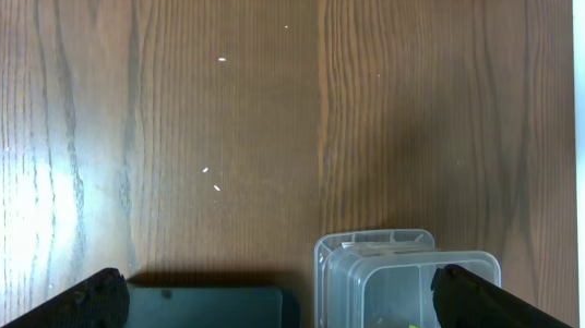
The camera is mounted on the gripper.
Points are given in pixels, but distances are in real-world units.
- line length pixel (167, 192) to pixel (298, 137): 5.8 inches.
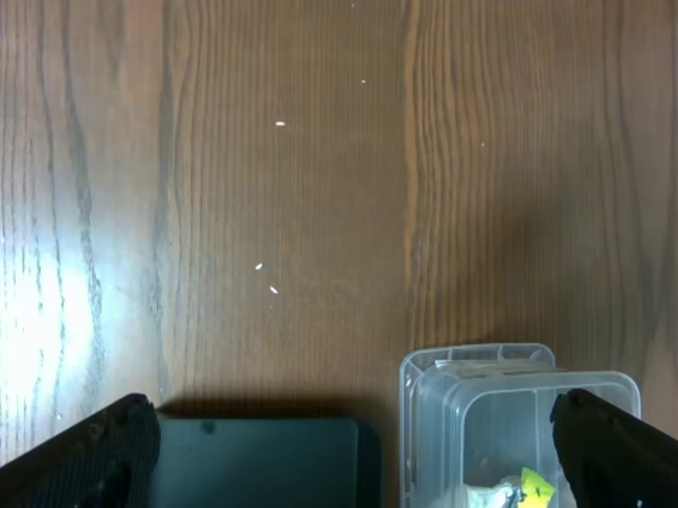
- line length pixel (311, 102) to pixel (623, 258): 12.7 inches.
